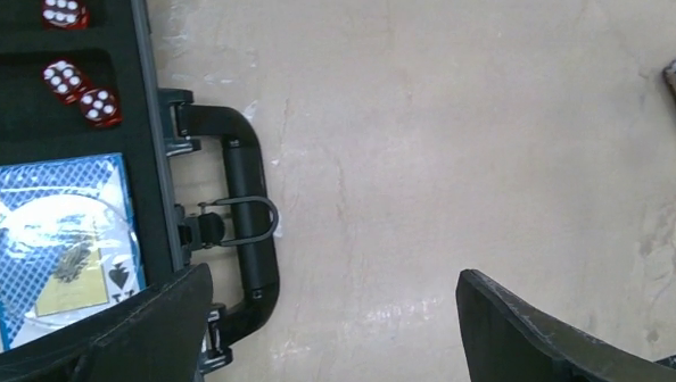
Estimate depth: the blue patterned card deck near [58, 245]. 9.3in
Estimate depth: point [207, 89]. 12.5in
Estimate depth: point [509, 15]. 14.9in
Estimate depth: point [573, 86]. 15.6in
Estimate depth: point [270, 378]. 13.1in
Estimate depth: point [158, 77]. 12.2in
